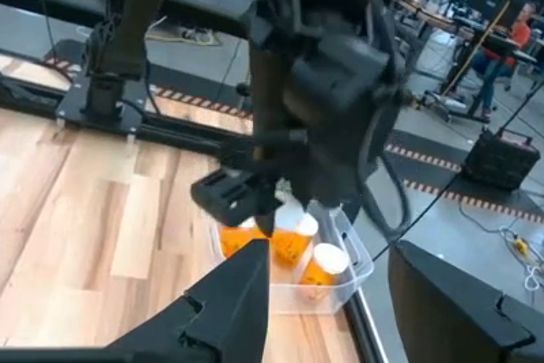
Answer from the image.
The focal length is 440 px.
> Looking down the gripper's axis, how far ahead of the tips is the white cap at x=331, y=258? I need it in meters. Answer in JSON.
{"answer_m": 0.382}
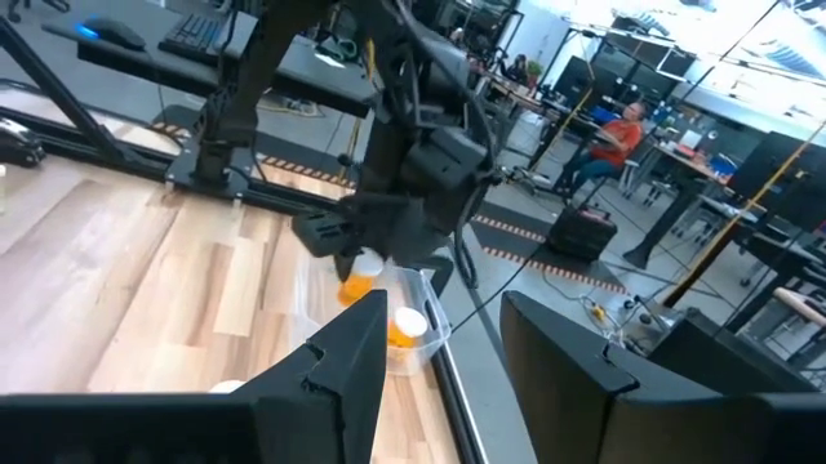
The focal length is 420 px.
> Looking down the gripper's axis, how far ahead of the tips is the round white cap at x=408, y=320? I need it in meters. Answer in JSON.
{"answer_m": 0.379}
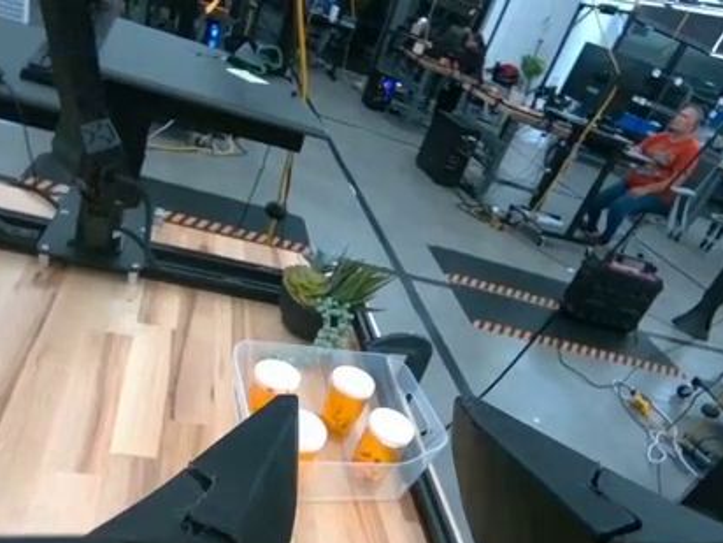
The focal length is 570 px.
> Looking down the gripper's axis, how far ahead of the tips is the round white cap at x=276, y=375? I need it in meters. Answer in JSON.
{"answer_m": 0.399}
